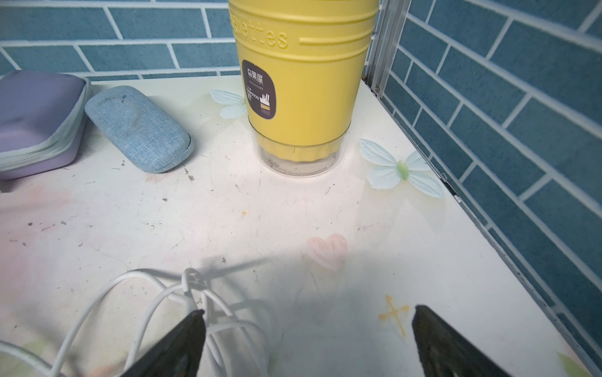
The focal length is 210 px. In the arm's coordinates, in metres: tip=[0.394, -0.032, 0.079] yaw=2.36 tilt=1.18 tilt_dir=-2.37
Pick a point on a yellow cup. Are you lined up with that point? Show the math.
Yellow cup: pixel (303, 82)
Where the gripper would land if lowered straight down: (300, 343)
Gap right in the image ≈ -0.004 m
Gap up in the image ≈ 0.130 m
Image right, in the arm's axes = (cos(yaw), sin(yaw)) = (cos(2.36), sin(2.36)) = (-0.710, 0.704)
Image up, in the arm's axes = (-sin(yaw), cos(yaw)) = (-0.704, -0.710)
Move = gap right × image right + gap up × image up = -0.004 × (-0.710, 0.704) + 0.130 × (-0.704, -0.710) = (-0.089, -0.095) m
New position = tip + move = (0.394, -0.032) + (-0.089, -0.095) = (0.305, -0.127) m
Distance to move = √((-0.089)² + (-0.095)²) = 0.130 m
Lined up (within 0.02 m)? 0.130 ≥ 0.02, so no
